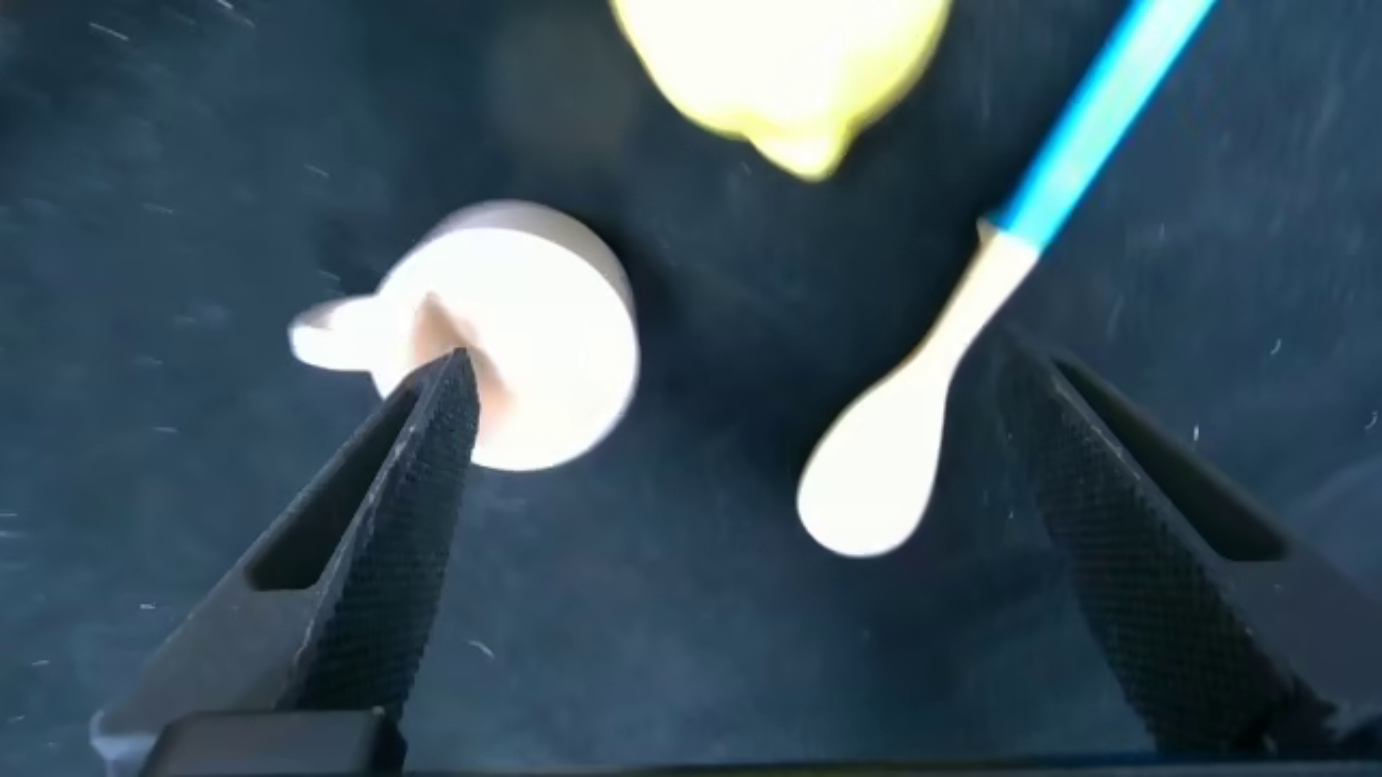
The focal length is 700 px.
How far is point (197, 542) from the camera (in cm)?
20.5
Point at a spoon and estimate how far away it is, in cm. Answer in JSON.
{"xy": [908, 432], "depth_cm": 20.7}
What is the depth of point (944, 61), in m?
0.168
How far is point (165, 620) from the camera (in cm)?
21.5
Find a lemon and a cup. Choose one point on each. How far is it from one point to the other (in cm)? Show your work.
Lemon: at (782, 65), depth: about 11.8 cm
Cup: at (508, 333), depth: about 15.2 cm
Gap across the image: about 6.9 cm
Depth gap = 15.2 - 11.8 = 3.4 cm
Distance = sqrt(gap across the image^2 + depth gap^2) = sqrt(6.9^2 + 3.4^2) = 7.7 cm
